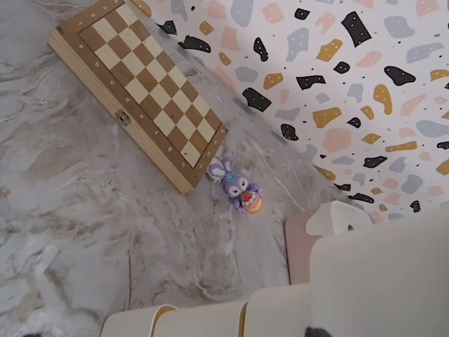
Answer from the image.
[request] Compute the real length of the wooden chessboard.
[reply] 0.235 m
